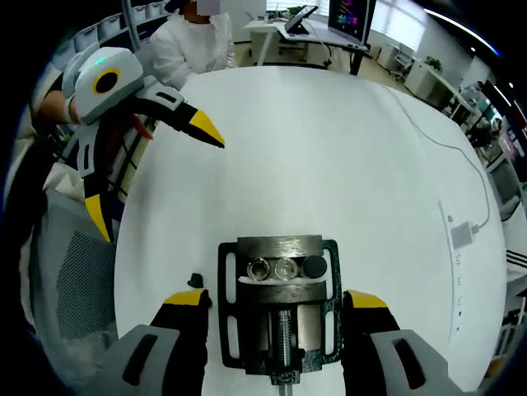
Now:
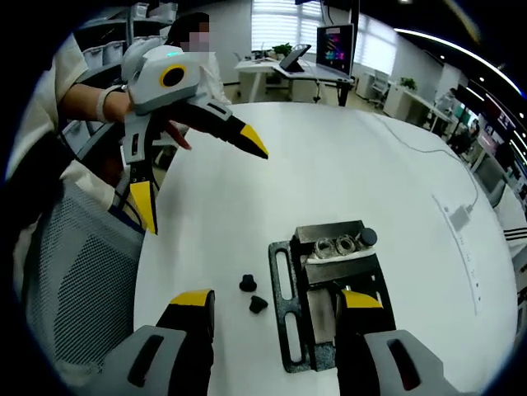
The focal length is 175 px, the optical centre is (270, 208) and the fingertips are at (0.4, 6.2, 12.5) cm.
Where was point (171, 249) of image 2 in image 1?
[141, 240]
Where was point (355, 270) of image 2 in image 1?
[295, 297]
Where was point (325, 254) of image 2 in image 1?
[259, 276]
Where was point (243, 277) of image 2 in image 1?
[192, 276]
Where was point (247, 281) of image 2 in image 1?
[195, 280]
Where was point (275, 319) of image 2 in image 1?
[217, 319]
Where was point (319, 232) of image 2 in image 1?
[260, 247]
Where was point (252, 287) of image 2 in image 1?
[199, 286]
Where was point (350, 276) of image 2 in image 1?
[288, 303]
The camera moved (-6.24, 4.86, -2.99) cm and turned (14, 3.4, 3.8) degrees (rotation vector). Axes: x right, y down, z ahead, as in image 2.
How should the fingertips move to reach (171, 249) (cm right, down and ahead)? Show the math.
Match in image 1: (141, 240)
Lens distortion: too large to triangulate
Depth by eye ≈ 19.9 cm
Right of the camera ≈ -13.0 cm
Down from the camera ≈ 5.3 cm
Offset = (right, down, depth) − fingertips = (-13.0, 5.3, 19.9) − (0.4, 6.2, 12.5) = (-13.4, -0.9, 7.4) cm
Between the fingers? no
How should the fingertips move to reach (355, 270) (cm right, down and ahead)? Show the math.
Match in image 1: (295, 297)
Lens distortion: noticeable, but triangulation still works here
Corrected for the turn = (295, 297) rotated by (-14, -3.4, -3.8) degrees = (296, 357)
Shift in y = 357 − 270 = 87 px
Pixels from centre = 357 − 208 = 149 px
Depth = (focal length × move down − pixels from centre × move ahead) / shift = (175 × 4.86 − 149 × (-2.99)) / 87 = (850.5 − (-445.51)) / 87 = 1296.01 / 87 = 14.9 cm
Right of the camera ≈ 8.2 cm
Down from the camera ≈ 6.0 cm
Offset = (right, down, depth) − fingertips = (8.2, 6.0, 14.9) − (0.4, 6.2, 12.5) = (7.8, -0.2, 2.4) cm
Between the fingers? no
